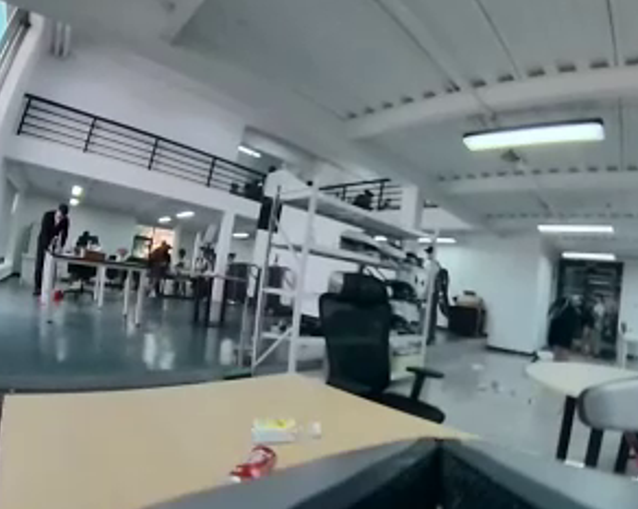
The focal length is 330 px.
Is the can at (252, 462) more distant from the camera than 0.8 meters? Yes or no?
no
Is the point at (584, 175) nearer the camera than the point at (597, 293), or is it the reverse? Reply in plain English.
When the point at (584, 175) and the point at (597, 293) are compared by distance to the camera, the closer is the point at (584, 175).
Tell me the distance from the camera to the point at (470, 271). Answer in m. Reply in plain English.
The estimated depth of the point at (470, 271) from the camera is 5.46 meters.
